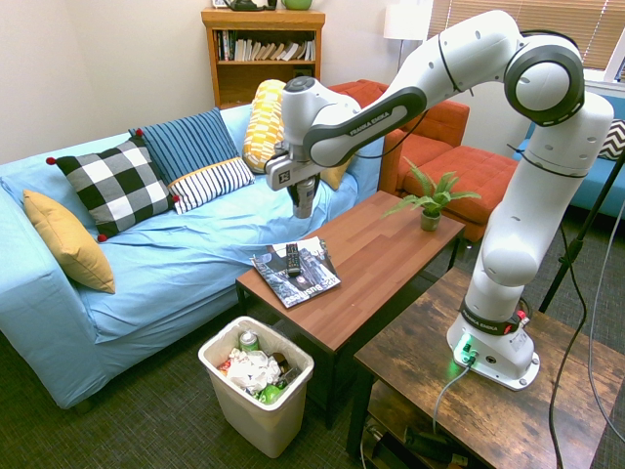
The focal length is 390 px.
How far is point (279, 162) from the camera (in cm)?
93.3
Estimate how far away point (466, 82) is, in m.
0.666
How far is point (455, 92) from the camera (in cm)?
69.7
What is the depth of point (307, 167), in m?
0.986
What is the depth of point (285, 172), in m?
0.959
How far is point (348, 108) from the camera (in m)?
0.826
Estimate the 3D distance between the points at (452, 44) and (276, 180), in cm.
48.5
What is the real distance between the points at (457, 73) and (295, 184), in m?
0.483
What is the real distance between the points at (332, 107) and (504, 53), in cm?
33.4
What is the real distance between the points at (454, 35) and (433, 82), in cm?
7.7
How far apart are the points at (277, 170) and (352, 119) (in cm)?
26.4
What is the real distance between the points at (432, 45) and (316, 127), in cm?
25.3
